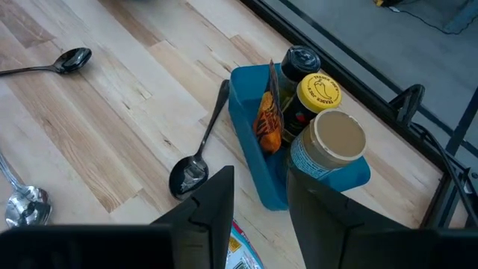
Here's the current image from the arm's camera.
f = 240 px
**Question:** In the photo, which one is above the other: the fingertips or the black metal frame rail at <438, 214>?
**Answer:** the fingertips

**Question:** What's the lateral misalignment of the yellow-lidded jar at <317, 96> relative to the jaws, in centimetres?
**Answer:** right by 7.4 cm

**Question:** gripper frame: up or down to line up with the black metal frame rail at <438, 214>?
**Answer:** down

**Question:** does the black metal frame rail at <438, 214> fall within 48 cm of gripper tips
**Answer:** yes

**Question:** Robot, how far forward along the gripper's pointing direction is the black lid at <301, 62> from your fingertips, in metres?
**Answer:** 0.206 m

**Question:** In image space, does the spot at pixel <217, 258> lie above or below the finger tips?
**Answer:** below

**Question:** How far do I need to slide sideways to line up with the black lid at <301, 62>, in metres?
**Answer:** right by 0.063 m

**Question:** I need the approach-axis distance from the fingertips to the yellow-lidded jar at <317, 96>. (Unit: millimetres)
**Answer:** 164 mm

